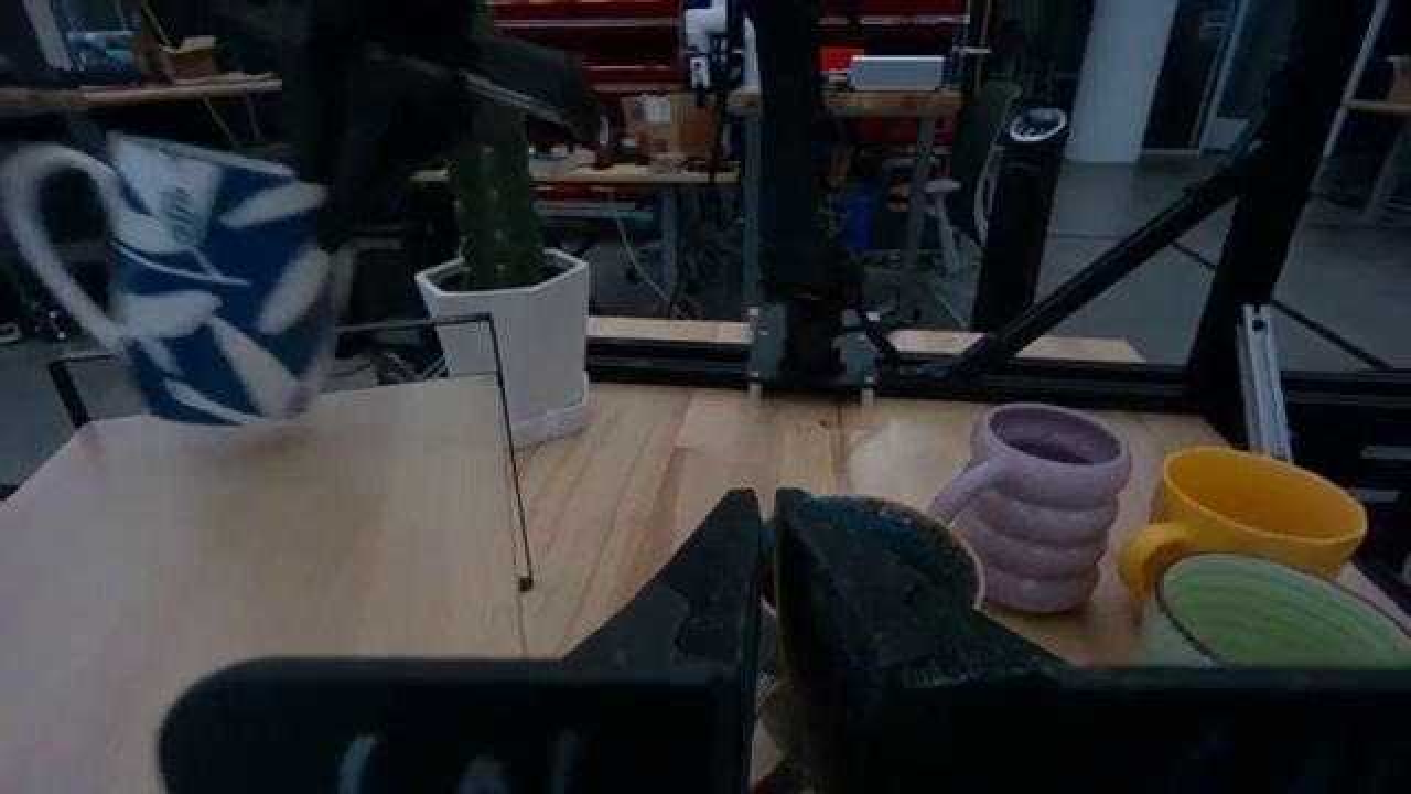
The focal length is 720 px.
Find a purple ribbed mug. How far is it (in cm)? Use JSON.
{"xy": [1037, 488], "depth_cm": 38.4}
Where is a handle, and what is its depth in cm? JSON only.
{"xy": [982, 475], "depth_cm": 38.9}
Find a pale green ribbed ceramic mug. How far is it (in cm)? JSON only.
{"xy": [1242, 609], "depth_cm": 31.0}
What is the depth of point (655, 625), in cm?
6.5
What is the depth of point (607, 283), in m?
3.579
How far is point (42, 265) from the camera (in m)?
0.252
